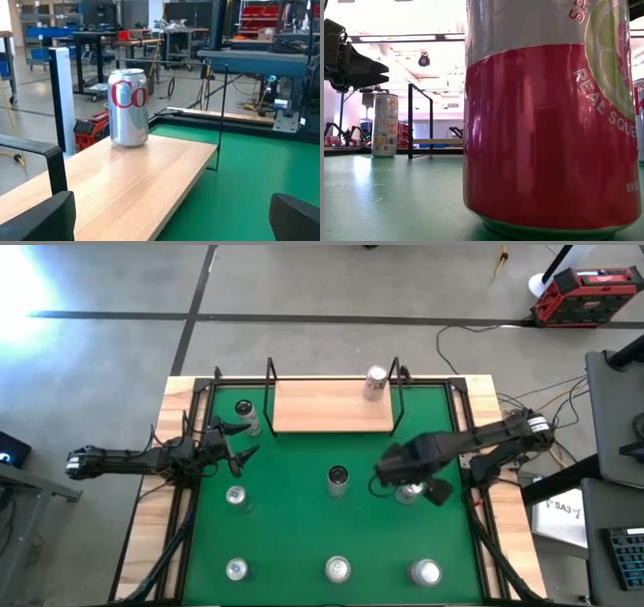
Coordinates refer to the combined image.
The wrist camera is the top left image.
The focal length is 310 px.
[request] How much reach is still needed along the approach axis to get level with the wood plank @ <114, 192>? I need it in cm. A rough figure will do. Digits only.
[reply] 26
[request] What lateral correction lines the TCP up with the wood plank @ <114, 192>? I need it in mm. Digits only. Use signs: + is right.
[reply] -49
